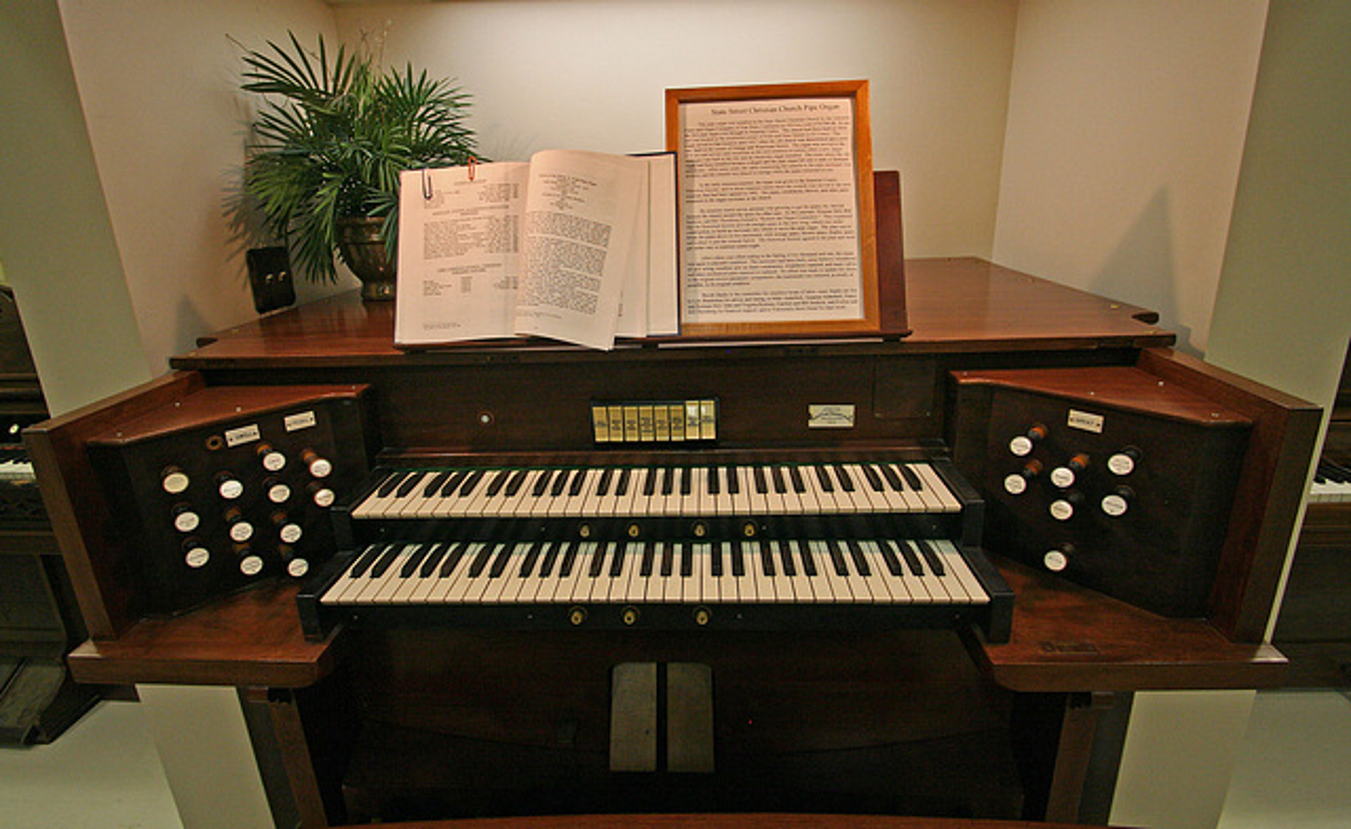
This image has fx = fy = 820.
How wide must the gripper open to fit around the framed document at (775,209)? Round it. ~11 inches
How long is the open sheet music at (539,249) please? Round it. ~16 inches
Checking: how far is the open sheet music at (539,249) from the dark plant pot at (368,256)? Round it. ~22 inches
